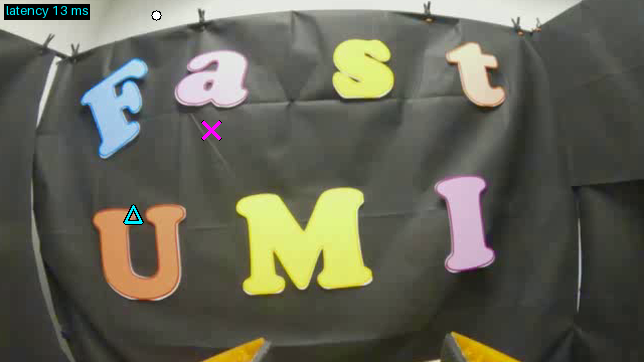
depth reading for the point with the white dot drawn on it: 93.0 cm.
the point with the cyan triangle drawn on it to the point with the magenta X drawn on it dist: 34.1 cm.
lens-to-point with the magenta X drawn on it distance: 83.4 cm.
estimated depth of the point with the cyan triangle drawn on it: 77.8 cm.
